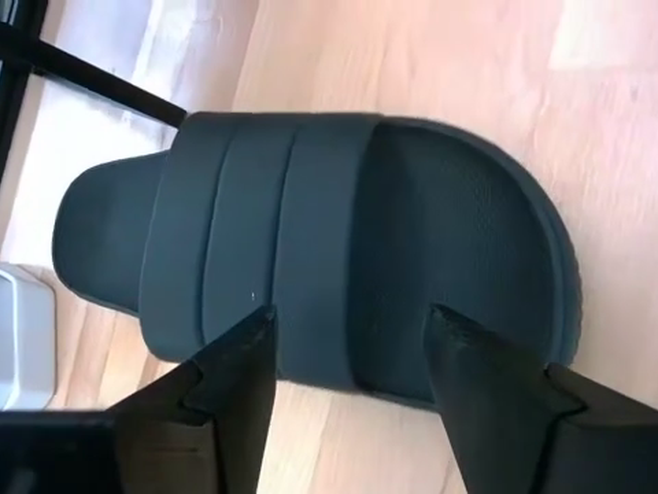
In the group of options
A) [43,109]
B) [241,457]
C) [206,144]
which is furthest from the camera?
[43,109]

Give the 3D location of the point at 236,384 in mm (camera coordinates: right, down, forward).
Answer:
(-15, 22, 69)

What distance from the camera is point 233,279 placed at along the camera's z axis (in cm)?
12.7

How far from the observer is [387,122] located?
0.143 metres

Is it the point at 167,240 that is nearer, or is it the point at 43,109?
the point at 167,240

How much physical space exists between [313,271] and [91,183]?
0.159m

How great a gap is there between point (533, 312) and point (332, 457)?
0.094m

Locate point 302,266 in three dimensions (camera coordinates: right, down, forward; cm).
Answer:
(-0.8, 0.6, 12.3)

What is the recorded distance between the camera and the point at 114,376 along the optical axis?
0.235 metres

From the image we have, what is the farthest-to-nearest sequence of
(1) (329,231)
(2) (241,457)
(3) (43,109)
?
(3) (43,109), (1) (329,231), (2) (241,457)

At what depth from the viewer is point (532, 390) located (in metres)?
0.065

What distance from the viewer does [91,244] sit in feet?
0.705

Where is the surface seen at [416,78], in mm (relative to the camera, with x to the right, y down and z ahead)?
(34, -66, 177)

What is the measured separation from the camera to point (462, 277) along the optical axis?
0.130 meters

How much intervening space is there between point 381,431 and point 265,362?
0.088 m

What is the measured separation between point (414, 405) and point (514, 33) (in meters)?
0.132

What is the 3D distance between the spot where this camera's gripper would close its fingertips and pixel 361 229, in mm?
31

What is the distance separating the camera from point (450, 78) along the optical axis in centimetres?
17.0

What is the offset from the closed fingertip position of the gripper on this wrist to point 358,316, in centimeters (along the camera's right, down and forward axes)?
(0.5, -0.1, 1.7)

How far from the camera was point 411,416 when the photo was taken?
156 millimetres

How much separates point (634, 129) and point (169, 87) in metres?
0.224

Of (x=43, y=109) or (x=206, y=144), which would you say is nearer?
(x=206, y=144)

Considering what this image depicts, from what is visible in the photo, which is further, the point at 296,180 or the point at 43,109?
the point at 43,109

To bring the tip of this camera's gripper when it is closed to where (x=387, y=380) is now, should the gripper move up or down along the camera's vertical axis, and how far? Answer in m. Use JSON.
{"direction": "down", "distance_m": 0.019}

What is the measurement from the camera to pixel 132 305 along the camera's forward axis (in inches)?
7.62

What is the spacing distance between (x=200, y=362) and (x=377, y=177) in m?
0.081

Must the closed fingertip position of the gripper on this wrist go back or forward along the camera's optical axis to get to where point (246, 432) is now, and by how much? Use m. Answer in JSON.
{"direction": "back", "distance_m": 0.035}
